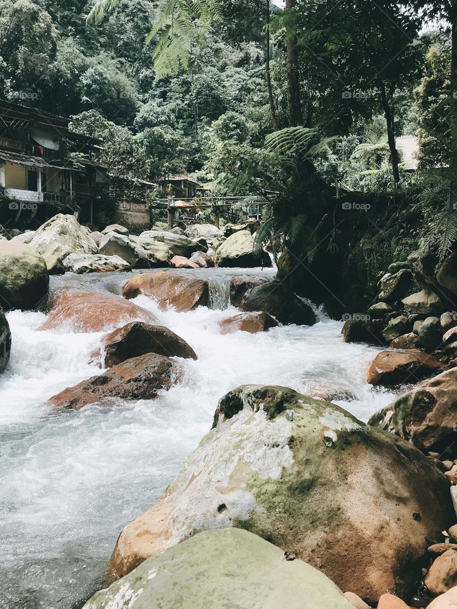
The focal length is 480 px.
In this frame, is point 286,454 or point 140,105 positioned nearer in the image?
point 286,454

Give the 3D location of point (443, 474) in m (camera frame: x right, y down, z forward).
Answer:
(1.30, 1.03, 2.92)

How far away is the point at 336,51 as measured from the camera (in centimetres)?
988

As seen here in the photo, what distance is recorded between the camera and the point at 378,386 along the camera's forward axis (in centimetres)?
580

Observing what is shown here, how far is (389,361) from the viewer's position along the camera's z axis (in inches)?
231

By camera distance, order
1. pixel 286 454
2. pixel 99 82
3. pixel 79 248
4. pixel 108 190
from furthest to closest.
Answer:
pixel 99 82, pixel 108 190, pixel 79 248, pixel 286 454

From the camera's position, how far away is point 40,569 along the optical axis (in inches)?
114

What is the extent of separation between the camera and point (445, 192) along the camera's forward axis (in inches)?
246

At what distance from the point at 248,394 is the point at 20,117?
97.6 ft

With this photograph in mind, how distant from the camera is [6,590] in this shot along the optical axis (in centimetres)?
272

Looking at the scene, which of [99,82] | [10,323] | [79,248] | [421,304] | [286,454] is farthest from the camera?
[99,82]

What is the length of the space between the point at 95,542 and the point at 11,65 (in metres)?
39.0

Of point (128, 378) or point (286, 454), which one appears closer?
point (286, 454)

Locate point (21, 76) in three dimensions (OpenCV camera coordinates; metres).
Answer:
(-15.03, -16.62, 34.27)

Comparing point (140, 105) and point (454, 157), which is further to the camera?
point (140, 105)

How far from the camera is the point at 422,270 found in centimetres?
711

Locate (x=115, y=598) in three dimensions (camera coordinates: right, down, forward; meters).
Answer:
(-0.45, 1.17, 1.96)

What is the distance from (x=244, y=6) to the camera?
1186 cm

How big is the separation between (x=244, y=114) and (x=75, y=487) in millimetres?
37562

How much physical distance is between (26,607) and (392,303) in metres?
6.85

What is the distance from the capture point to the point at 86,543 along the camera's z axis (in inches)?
125

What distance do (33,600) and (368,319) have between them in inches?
263

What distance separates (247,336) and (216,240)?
17.1m
